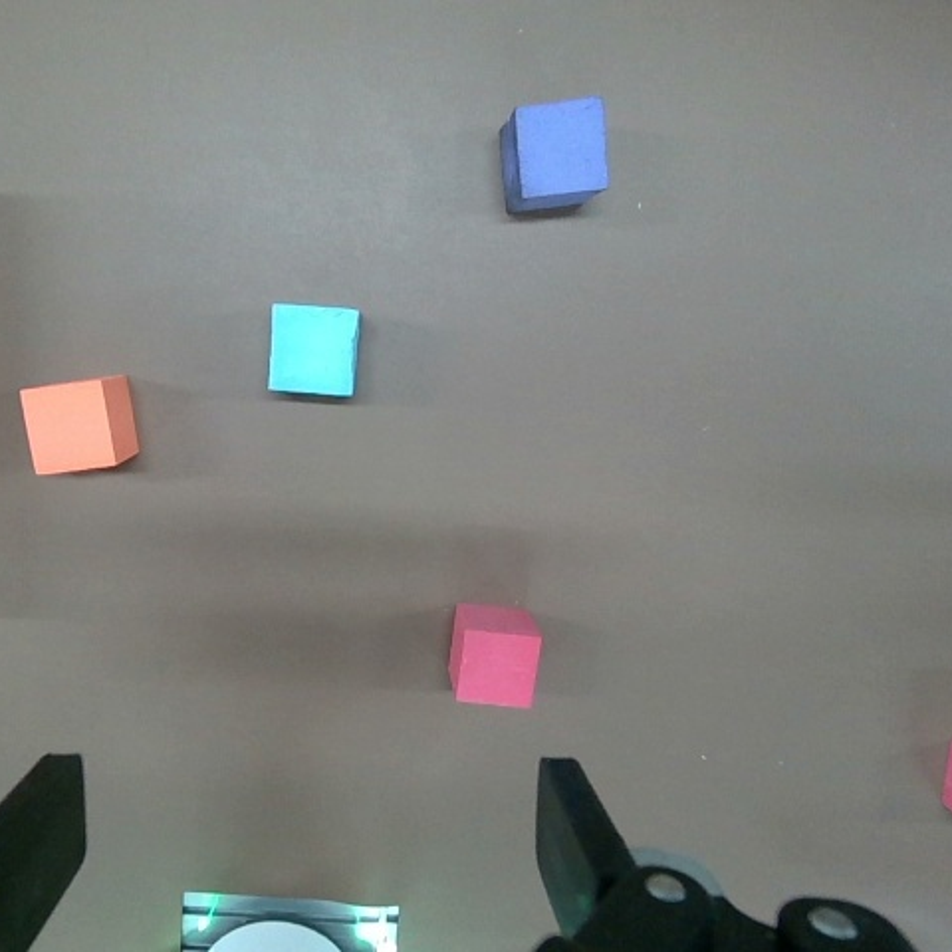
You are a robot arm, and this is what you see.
Check whether the blue block at (310, 338) measures more than 30 mm from side to side. Reply YES or NO.
YES.
Where along the depth axis is the blue block at (310, 338), counting from the camera in mm?
529 mm.
